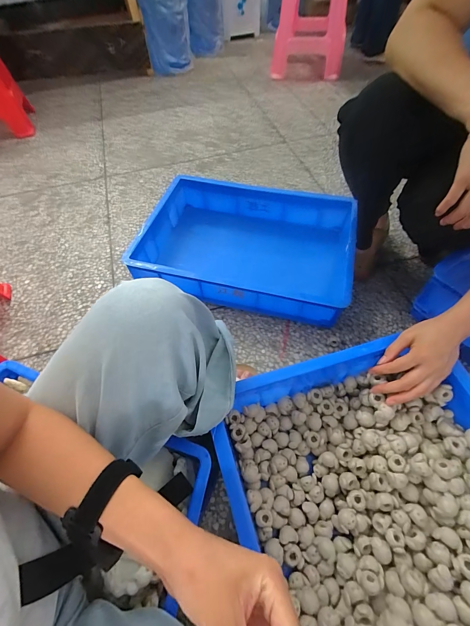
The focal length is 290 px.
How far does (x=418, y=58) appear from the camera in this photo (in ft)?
1.482

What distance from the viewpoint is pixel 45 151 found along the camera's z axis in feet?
4.242

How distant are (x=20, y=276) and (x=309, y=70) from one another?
1803 mm

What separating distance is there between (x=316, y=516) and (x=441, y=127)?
732 mm

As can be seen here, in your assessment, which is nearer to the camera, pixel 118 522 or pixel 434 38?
pixel 118 522

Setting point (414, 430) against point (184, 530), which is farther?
point (414, 430)

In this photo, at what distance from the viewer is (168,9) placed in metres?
1.542

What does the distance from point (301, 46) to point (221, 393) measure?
1.889m

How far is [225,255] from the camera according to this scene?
3.084 feet

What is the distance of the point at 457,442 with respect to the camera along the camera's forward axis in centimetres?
43.9

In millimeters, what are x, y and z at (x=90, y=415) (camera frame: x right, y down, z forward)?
(-152, 108, 302)

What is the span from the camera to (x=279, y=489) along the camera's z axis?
18.40 inches

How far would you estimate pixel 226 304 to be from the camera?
786mm

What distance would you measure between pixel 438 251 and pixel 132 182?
108.3 cm

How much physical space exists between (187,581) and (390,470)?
1.190 ft

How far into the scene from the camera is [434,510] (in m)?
0.406

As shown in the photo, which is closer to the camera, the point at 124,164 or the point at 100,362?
the point at 100,362

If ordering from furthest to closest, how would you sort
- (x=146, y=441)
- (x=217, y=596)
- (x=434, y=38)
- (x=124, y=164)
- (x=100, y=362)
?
(x=124, y=164), (x=434, y=38), (x=146, y=441), (x=100, y=362), (x=217, y=596)

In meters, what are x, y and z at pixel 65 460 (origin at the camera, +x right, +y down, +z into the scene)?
(-0.152, 0.133, 0.257)

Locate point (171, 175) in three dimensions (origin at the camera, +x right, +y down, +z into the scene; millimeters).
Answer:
(-252, -552, 1146)

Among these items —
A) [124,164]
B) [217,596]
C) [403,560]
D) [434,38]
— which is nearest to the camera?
[217,596]

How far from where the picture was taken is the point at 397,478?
422 millimetres

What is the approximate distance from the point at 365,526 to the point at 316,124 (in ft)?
5.001
